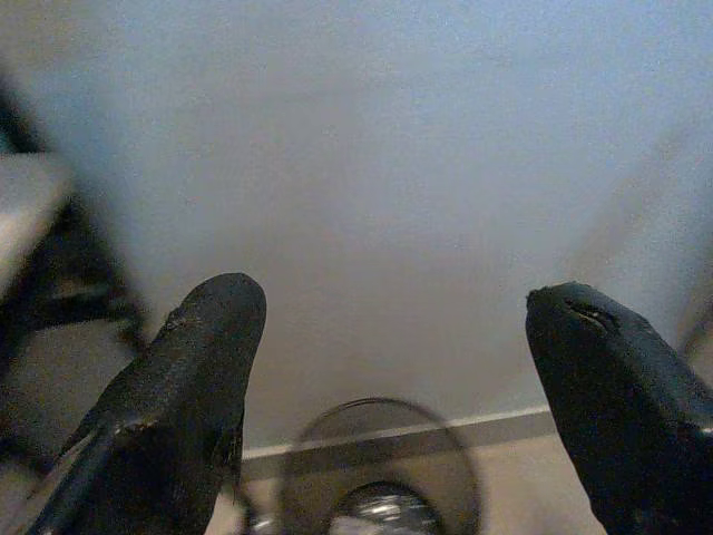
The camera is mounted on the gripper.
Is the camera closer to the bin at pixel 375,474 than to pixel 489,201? Nope
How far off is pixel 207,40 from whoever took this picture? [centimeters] 36 centimeters
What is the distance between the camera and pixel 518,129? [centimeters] 45 centimeters
